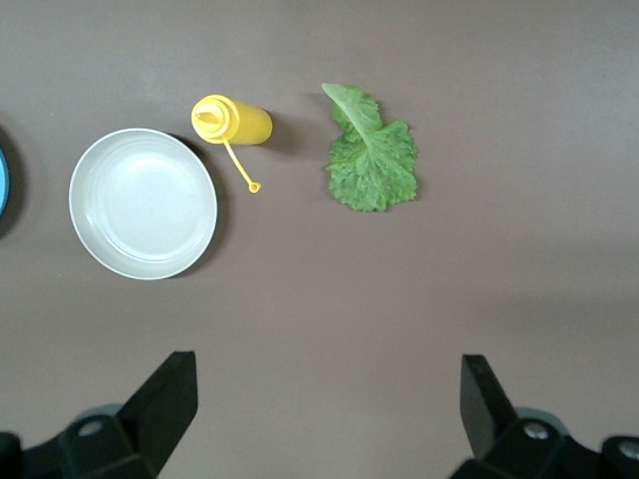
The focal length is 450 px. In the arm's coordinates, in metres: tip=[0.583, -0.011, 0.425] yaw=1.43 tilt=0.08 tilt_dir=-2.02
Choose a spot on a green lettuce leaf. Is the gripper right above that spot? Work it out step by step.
Green lettuce leaf: pixel (374, 157)
Going straight down, the gripper lands at: (376, 216)
Offset right in the picture ~ -0.001 m
Offset up in the picture ~ 0.077 m
Picture right, in the arm's axes = (cos(yaw), sin(yaw)) = (cos(1.43), sin(1.43)) = (0.140, 0.990)
Picture up, in the arm's axes = (-sin(yaw), cos(yaw)) = (-0.990, 0.140)
Move = offset right * picture right + offset up * picture up = -0.001 * (0.140, 0.990) + 0.077 * (-0.990, 0.140) = (-0.076, 0.010) m
Goal = tip + move = (0.583, -0.011) + (-0.076, 0.010) = (0.507, -0.001) m
Length of the move = sqrt((-0.076)**2 + 0.010**2) = 0.077 m
Lined up (within 0.02 m)? 0.077 >= 0.02, so no
